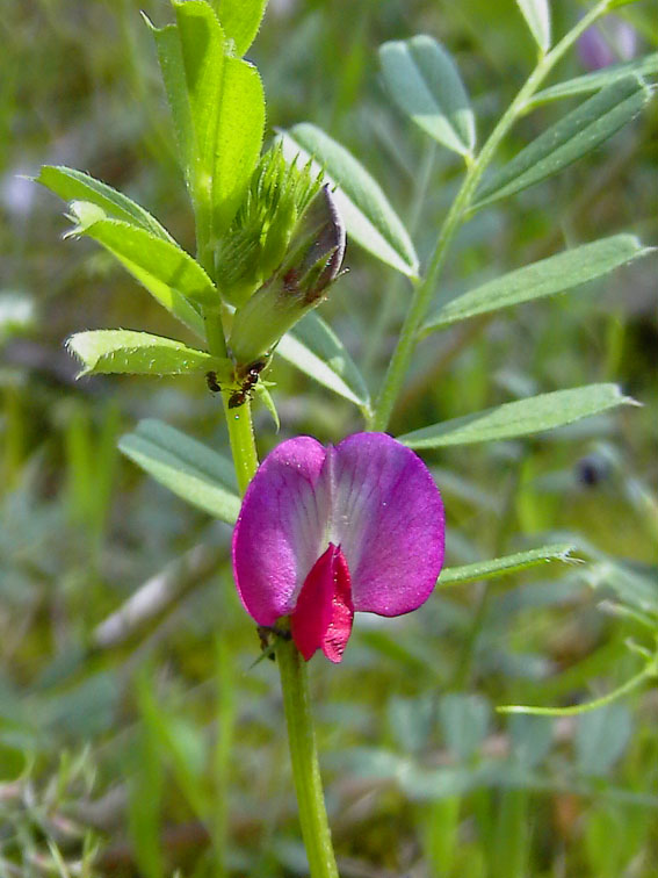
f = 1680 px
gripper aperture needed for the green stem @ <304, 761> in centimeters? Digits only. 0.2
open gripper how much for the pink flower @ <338, 538> in centimeters? Digits only. 1.7
Range to the narrow green leaflet @ <521, 417> in centimeters? Digits only. 16.2
What is the longest dimension of the narrow green leaflet @ <521, 417> in centimeters? Digits only. 2.2
